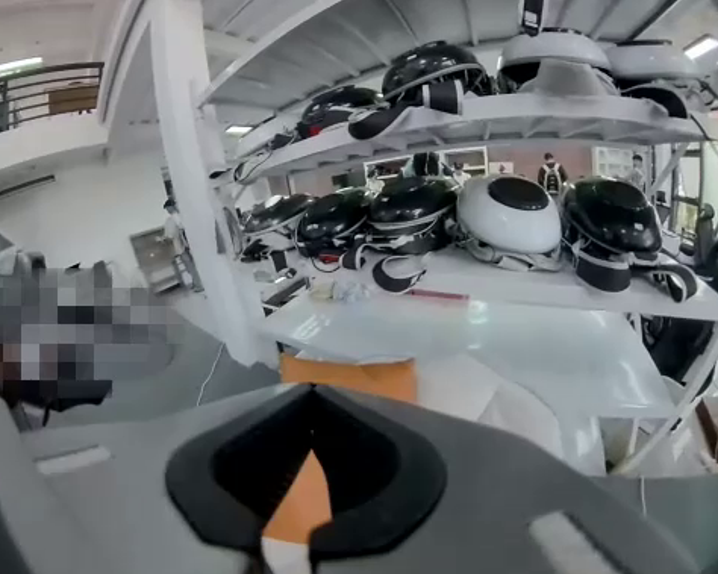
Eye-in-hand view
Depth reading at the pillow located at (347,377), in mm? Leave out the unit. 589
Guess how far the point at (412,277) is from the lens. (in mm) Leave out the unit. 583
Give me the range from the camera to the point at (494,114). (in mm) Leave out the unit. 379
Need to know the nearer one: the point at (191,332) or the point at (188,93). point at (188,93)
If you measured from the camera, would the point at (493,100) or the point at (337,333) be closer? point at (493,100)
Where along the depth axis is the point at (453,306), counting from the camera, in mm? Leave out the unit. 1176
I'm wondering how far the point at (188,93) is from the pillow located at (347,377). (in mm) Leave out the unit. 1425
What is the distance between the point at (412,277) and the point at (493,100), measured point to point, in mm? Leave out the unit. 439
